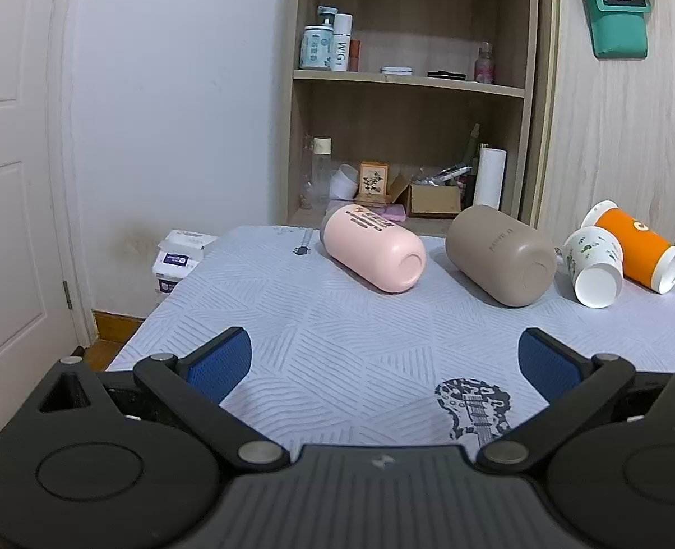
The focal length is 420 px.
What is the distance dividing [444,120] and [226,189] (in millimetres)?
650

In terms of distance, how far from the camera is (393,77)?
72.9cm

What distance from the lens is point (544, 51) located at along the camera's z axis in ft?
2.133

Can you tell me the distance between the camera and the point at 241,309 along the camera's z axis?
0.347 m

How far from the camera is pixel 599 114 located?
0.642 metres

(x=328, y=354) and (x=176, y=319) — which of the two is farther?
(x=176, y=319)

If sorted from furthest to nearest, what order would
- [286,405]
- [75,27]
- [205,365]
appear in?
[75,27]
[286,405]
[205,365]

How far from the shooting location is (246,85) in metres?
1.064

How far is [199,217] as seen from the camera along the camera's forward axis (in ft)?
4.045

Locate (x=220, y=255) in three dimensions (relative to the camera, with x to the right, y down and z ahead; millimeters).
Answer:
(-132, -20, 458)

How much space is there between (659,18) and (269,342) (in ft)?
3.039

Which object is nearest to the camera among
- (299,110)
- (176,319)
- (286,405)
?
(286,405)

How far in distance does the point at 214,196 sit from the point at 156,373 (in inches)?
46.72

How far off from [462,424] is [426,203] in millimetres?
741

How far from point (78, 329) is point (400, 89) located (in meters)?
1.392

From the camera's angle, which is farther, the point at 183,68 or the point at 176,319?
the point at 183,68

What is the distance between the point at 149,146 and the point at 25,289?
622 mm

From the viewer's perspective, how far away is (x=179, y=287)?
0.378 m

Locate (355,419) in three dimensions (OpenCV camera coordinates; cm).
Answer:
(0.9, 8.5, 23.3)

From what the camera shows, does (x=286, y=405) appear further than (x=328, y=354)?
No

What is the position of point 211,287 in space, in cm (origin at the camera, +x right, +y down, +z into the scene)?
(-12.0, 1.4, 38.3)

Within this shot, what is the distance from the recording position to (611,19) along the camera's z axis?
0.537 m

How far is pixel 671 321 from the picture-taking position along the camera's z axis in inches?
13.02
